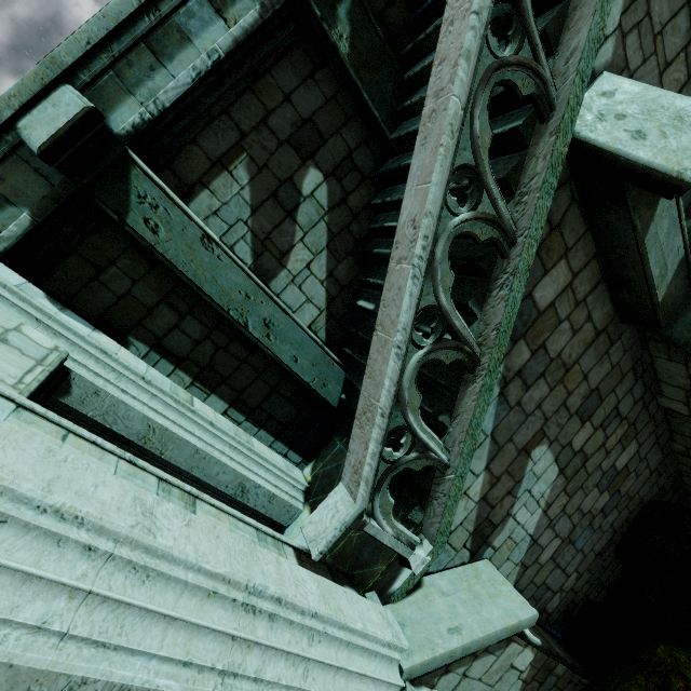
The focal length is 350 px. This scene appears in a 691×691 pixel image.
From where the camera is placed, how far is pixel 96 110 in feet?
10.2

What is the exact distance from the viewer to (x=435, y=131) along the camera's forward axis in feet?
8.09

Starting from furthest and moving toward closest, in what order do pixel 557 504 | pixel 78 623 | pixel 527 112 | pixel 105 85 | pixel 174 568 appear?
pixel 557 504
pixel 105 85
pixel 527 112
pixel 174 568
pixel 78 623

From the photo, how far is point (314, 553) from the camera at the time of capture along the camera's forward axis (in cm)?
297

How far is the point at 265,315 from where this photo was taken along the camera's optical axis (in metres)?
4.74

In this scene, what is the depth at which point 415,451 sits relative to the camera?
10.9 feet

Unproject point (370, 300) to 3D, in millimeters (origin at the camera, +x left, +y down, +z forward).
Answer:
(-371, -655, 5051)

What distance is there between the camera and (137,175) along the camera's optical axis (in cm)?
375

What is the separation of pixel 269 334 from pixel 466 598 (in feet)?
13.0

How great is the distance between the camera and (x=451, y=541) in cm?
411

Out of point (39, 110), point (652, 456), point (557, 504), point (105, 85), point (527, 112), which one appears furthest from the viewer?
point (652, 456)

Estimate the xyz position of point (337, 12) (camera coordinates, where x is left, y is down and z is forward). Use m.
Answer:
(0.10, -3.94, 4.09)

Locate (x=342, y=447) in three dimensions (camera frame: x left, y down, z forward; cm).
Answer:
(4, 160, 543)

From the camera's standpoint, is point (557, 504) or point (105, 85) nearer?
point (105, 85)

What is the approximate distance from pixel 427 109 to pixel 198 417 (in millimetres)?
3965

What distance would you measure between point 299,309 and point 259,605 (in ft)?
12.0

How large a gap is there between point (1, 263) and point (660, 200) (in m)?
6.45

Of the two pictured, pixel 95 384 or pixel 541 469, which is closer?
pixel 95 384

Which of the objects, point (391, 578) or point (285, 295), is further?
point (285, 295)

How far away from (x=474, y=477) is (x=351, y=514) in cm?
170

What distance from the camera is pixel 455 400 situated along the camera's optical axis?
11.5 ft

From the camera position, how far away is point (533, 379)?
3881 millimetres

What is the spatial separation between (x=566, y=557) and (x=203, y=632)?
580cm
